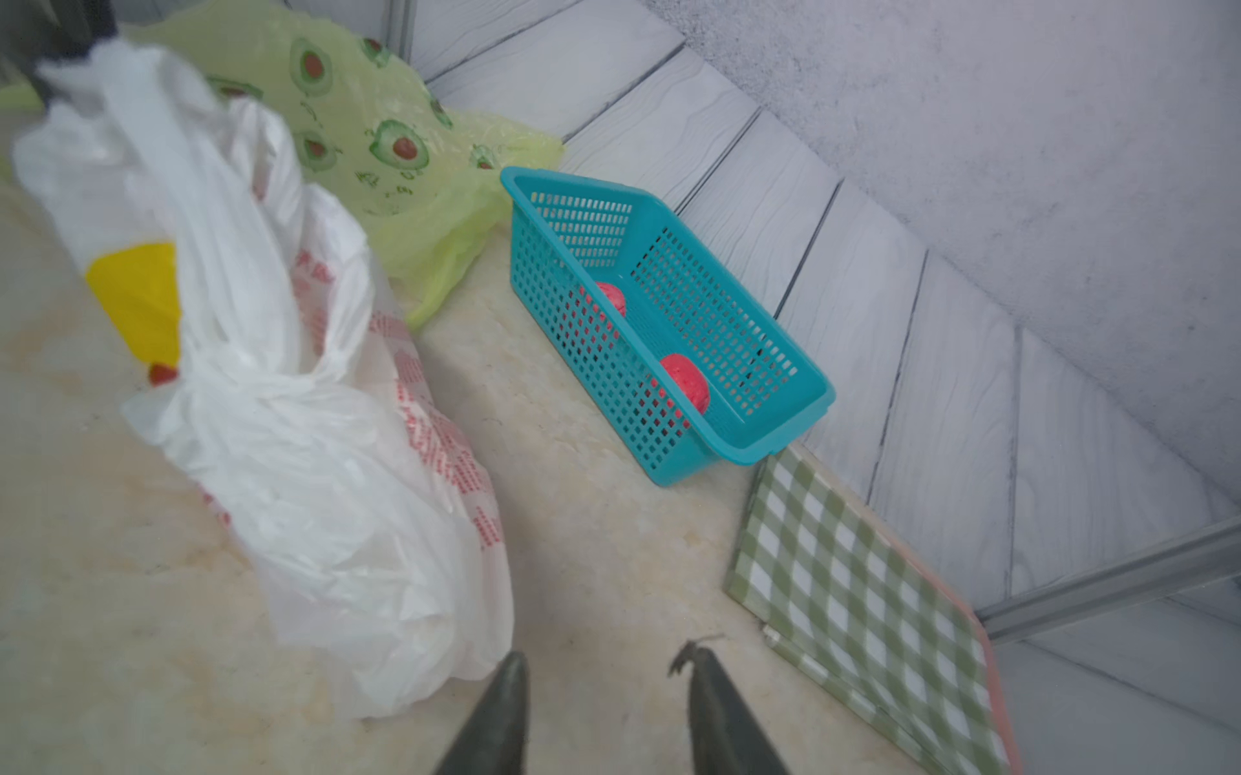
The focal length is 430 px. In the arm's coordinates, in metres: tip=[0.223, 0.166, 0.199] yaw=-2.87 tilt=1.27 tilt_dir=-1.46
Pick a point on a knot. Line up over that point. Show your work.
Knot: pixel (275, 378)
Spot straight below the gripper: (437, 765)
Error right in the picture: about -0.097 m
Error up in the picture: about 0.065 m
Picture right, in the arm's axes = (cos(yaw), sin(yaw)) = (cos(-2.87), sin(-2.87)) = (-0.963, -0.268)
Picture up, in the arm's axes = (-sin(yaw), cos(yaw)) = (0.268, -0.963)
Move = error right * picture right + error up * picture up = -0.097 * (-0.963, -0.268) + 0.065 * (0.268, -0.963) = (0.111, -0.037) m
Target = tip + move = (0.223, 0.166) + (0.111, -0.037) = (0.334, 0.129) m
Length of the move = sqrt(0.111^2 + (-0.037)^2) = 0.117 m
Lined up already (within 0.02 m)? 0.117 >= 0.02, so no
